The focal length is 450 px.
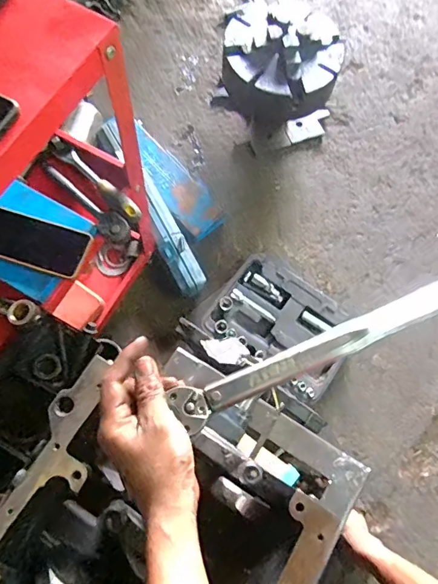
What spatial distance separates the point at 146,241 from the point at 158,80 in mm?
600

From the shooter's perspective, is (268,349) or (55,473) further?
(268,349)

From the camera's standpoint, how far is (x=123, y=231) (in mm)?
733

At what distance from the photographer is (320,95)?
1133mm

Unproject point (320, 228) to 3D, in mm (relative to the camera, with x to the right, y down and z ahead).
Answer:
(282, -178, 1265)

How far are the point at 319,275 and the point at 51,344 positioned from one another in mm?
728

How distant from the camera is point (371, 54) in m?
1.47

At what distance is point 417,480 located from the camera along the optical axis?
1.07 metres

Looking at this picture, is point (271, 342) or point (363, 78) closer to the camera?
point (271, 342)

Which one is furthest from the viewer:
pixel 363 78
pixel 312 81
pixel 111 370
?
pixel 363 78

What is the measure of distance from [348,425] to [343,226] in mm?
537

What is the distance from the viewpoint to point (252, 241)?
124.7 cm

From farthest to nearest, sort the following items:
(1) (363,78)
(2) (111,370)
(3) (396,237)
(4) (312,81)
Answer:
1. (1) (363,78)
2. (3) (396,237)
3. (4) (312,81)
4. (2) (111,370)

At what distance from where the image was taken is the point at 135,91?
1.35 m

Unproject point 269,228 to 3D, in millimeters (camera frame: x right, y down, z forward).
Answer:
(139, -176, 1249)

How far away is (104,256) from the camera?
3.655ft

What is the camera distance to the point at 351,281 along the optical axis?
1220 millimetres

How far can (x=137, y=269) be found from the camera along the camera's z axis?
3.579ft

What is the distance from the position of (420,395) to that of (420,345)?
0.418 feet

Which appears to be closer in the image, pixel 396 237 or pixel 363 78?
pixel 396 237

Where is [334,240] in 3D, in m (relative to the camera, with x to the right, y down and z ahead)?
(0.322, -0.144, 1.260)

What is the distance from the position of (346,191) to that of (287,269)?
0.33 m

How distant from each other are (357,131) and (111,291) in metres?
0.88
